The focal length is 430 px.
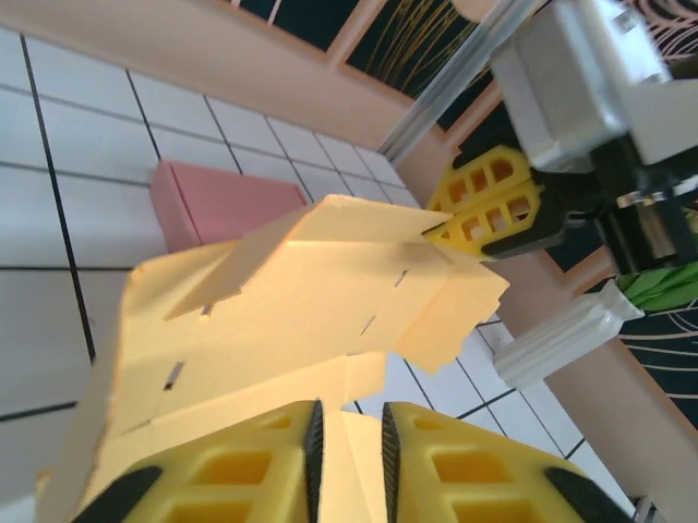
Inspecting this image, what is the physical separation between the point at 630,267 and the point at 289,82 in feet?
1.99

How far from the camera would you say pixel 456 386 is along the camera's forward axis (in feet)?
1.64

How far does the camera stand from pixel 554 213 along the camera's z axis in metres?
0.17

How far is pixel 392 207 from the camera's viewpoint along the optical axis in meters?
0.16

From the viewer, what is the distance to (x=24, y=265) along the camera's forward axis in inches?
11.11

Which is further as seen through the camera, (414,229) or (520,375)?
(520,375)

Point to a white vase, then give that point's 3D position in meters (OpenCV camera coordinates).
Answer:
[562, 338], at (0.266, 0.092, 0.529)

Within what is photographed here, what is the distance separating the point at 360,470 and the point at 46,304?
0.24m

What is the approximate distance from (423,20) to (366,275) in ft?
2.06

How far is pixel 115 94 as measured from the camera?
46.0cm

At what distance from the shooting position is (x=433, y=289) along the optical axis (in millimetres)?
303

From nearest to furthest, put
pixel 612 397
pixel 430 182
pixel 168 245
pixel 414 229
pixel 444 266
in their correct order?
pixel 414 229 → pixel 444 266 → pixel 168 245 → pixel 612 397 → pixel 430 182

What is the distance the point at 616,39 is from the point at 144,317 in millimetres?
157

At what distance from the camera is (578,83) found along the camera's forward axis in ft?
0.37

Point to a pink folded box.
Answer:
(225, 202)

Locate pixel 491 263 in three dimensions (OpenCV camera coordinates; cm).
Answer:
(25.9, -0.2, 77.4)

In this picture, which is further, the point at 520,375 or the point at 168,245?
the point at 520,375

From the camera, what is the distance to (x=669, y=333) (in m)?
0.60

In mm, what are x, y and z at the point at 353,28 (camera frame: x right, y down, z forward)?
(11, -358, 651)
